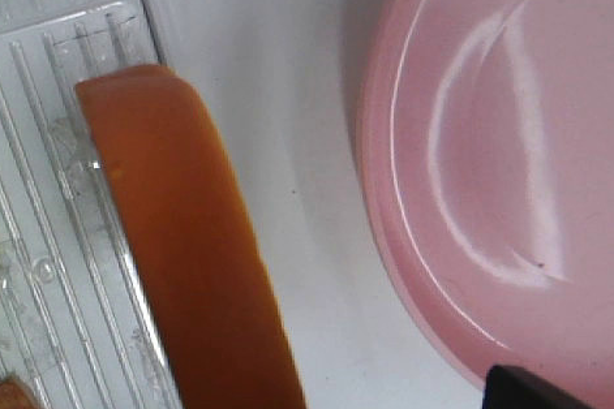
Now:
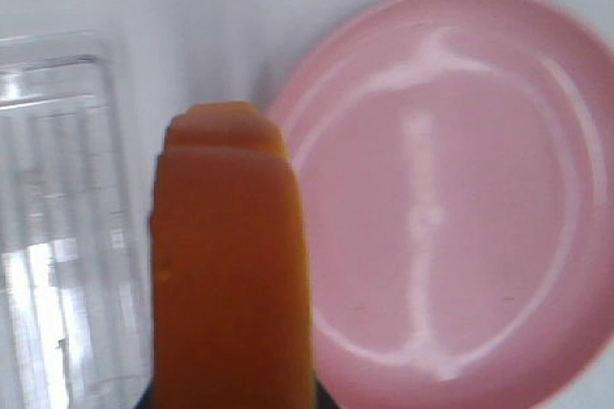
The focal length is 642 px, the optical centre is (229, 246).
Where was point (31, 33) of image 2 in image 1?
out of view
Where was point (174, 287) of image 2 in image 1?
moved
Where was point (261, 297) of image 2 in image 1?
moved
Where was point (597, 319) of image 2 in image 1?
out of view
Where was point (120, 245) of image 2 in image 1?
hidden
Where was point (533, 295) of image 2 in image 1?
out of view
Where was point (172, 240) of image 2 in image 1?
moved
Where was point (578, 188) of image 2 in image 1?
out of view
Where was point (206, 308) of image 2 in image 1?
moved
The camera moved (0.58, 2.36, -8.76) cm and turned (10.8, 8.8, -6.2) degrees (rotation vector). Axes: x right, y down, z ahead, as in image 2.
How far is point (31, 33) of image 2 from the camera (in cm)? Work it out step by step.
In image 1: out of view, so can't triangulate
Depth ≈ 29.5 cm
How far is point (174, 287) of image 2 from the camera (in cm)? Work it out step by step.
In image 1: it moved, so can't triangulate
Depth ≈ 6.9 cm
